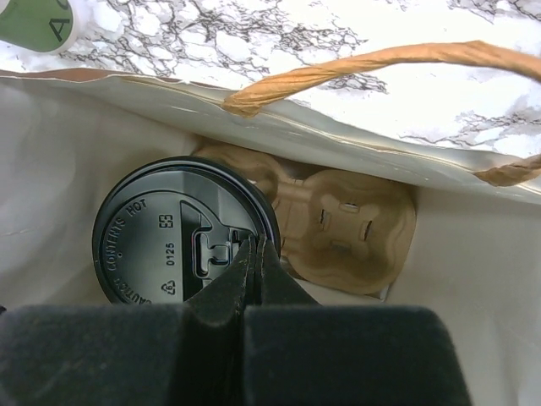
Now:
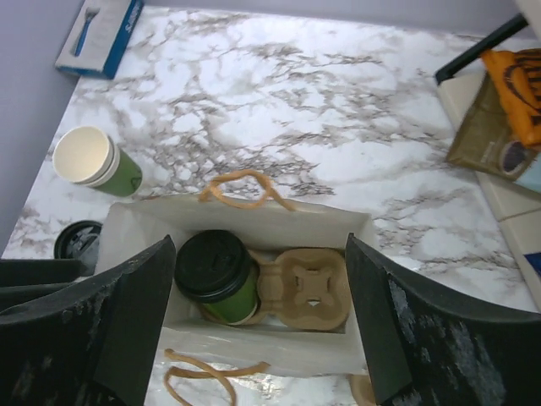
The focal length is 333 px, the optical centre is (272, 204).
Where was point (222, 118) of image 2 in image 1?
out of view
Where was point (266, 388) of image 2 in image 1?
hidden
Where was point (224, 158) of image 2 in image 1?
[217, 4]
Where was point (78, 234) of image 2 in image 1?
out of view
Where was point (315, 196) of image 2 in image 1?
[358, 92]
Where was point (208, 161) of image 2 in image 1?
[188, 6]
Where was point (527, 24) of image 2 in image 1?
out of view
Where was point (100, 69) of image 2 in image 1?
out of view
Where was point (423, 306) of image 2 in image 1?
on the gripper
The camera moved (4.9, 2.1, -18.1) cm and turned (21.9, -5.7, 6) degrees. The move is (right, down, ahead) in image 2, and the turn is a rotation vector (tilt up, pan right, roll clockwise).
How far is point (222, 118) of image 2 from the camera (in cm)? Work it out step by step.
Match in image 1: out of view, so can't triangulate
Estimated depth ≈ 59.4 cm
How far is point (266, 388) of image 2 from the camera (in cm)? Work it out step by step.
Match in image 1: hidden, so can't triangulate
Estimated depth ≈ 46.8 cm
